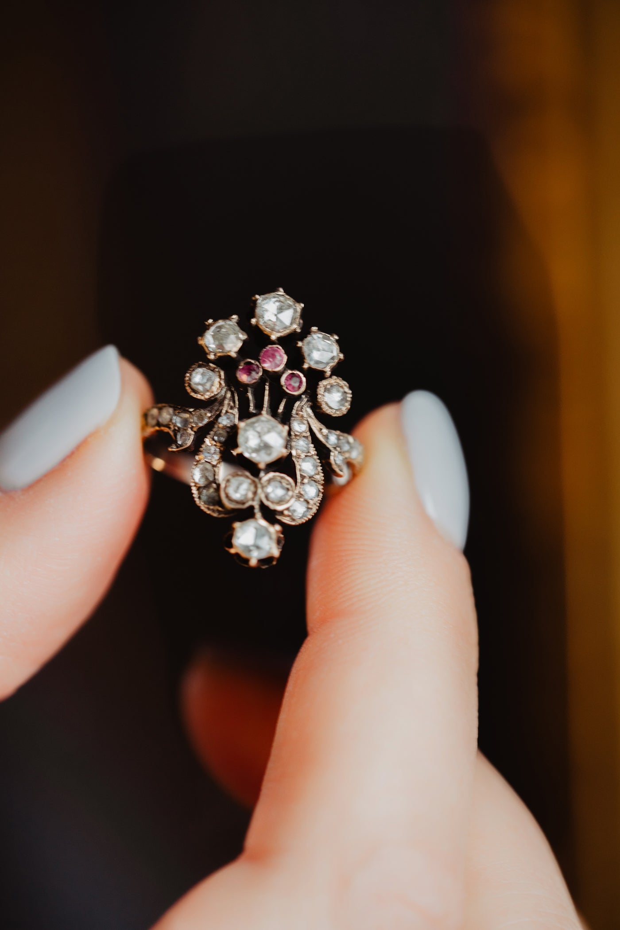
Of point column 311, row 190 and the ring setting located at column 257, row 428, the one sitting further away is point column 311, row 190.
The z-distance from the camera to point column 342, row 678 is 70mm.
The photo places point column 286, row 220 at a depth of 108mm.
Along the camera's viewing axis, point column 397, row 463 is 81mm out.
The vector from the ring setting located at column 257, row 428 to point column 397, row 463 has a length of 14mm.
